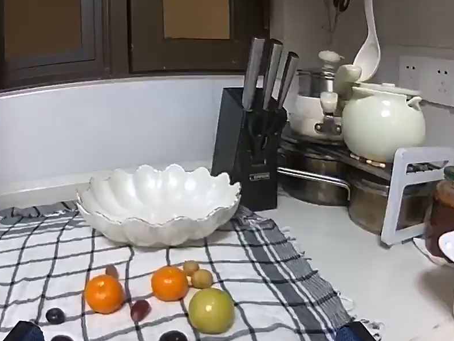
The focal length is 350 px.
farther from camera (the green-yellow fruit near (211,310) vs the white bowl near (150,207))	white bowl
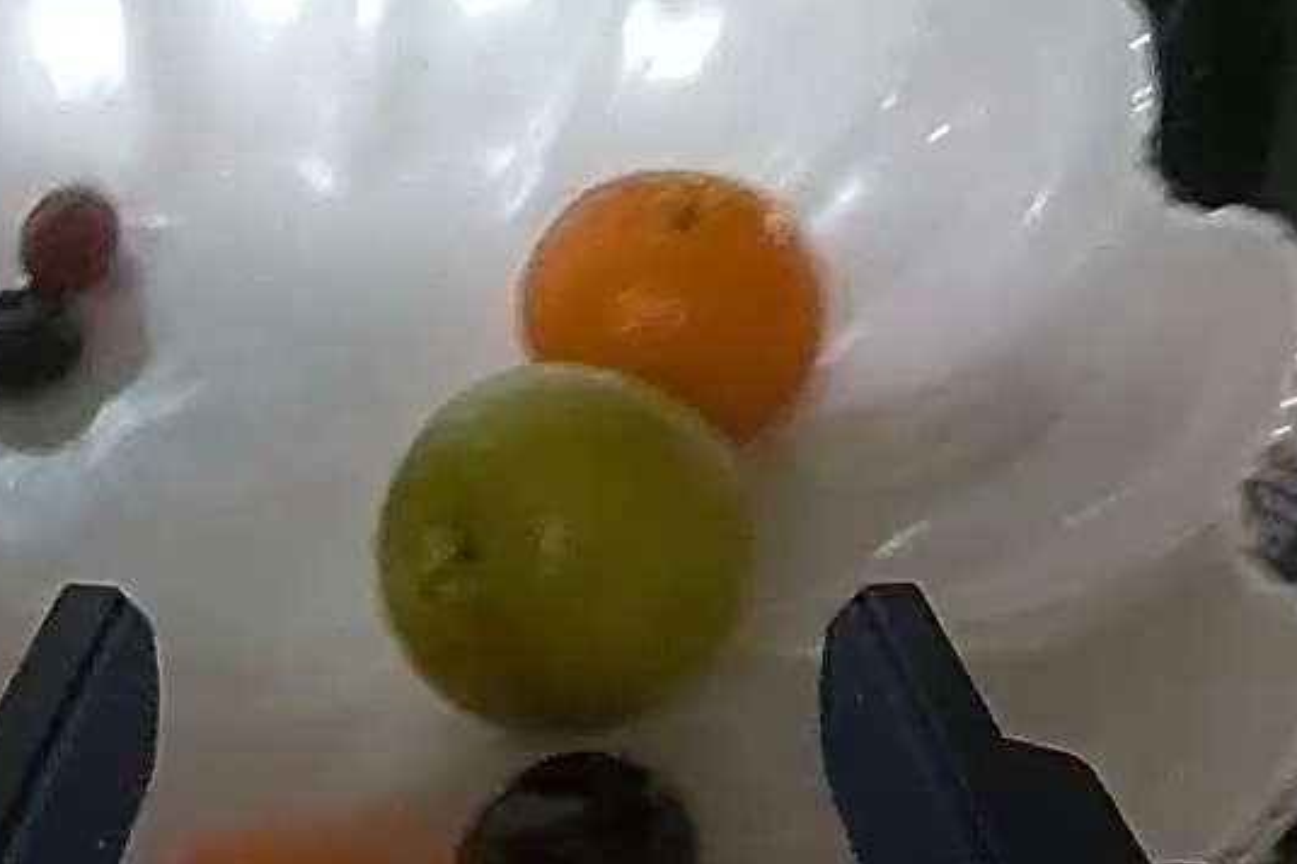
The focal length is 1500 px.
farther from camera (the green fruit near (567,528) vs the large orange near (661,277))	large orange
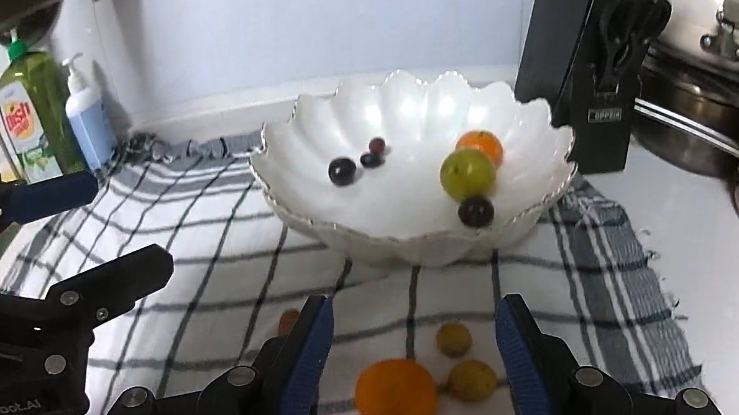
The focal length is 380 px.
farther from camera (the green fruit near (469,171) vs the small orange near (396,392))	green fruit
